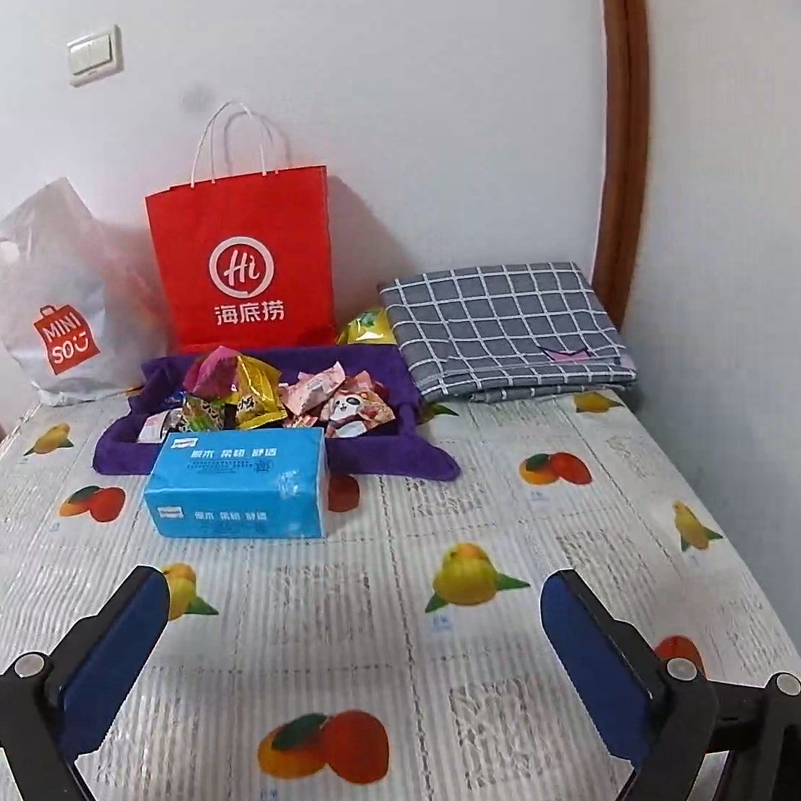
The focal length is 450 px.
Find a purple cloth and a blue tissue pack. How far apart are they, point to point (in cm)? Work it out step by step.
Purple cloth: at (392, 450), depth ≈ 42.7 cm
Blue tissue pack: at (256, 482), depth ≈ 35.3 cm
Difference across the image ≈ 11.8 cm
Depth difference = 42.7 - 35.3 = 7.4 cm
Straight-line distance = √(difference across the image² + depth difference²) = √(11.8² + 7.4²) = 13.9 cm
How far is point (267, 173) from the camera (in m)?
0.461
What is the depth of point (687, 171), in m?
0.406
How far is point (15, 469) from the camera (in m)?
0.464
